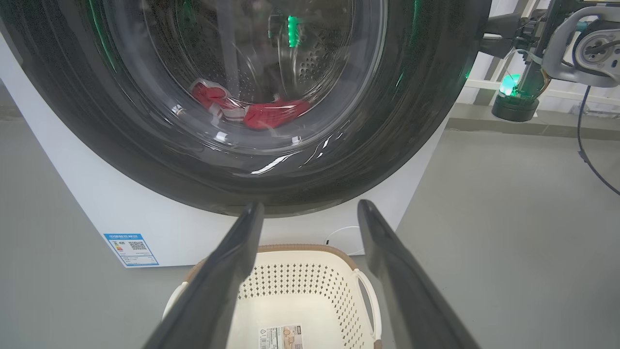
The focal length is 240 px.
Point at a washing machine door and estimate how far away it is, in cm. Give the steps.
Position in the image: (121, 146)
Edges: (51, 108), (450, 108)
Apparent span = 450 − 51 = 399 px
Real span ≈ 45.1 cm
Depth = focal length × real span / apparent span = 240 × 45.1 / 399 = 27.1 cm
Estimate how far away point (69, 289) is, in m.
0.475
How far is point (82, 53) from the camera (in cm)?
23.1
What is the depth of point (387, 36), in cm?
25.8
